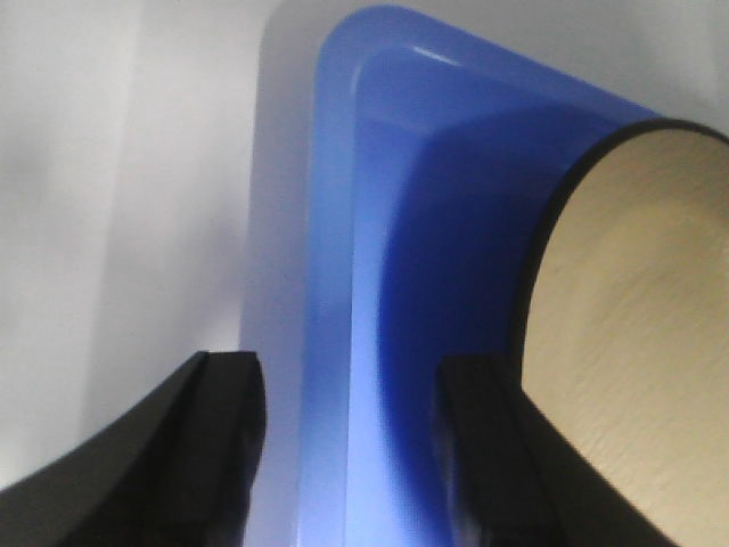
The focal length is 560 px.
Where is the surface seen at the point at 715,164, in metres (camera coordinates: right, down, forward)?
(0.147, -0.034, 0.228)

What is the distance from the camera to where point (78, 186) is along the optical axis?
0.17 m

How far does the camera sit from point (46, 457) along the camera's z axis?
149mm

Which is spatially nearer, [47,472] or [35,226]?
[47,472]

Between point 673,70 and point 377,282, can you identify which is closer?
point 377,282

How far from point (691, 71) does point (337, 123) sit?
24.0cm

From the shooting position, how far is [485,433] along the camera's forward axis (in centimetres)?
8.3

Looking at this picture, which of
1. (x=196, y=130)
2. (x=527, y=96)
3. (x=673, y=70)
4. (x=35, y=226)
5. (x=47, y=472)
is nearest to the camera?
(x=47, y=472)

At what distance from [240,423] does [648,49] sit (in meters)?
0.30

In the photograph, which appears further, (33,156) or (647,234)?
(647,234)

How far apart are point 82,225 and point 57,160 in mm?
20

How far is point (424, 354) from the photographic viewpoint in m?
0.20

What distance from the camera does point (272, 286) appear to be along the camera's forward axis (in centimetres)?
18.2

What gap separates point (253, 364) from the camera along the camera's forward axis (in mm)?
105

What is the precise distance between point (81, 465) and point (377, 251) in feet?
0.45

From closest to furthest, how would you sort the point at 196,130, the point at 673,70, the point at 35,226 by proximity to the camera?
the point at 35,226 < the point at 196,130 < the point at 673,70

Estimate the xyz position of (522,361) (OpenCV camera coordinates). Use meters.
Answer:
(0.047, 0.031, 0.154)

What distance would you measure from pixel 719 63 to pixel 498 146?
0.644ft

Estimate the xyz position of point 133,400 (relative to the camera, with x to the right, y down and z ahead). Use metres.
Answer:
(-0.062, 0.043, 0.161)

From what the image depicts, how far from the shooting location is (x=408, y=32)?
0.19 meters

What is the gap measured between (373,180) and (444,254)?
0.132 feet

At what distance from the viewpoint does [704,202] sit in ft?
0.77

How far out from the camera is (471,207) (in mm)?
222
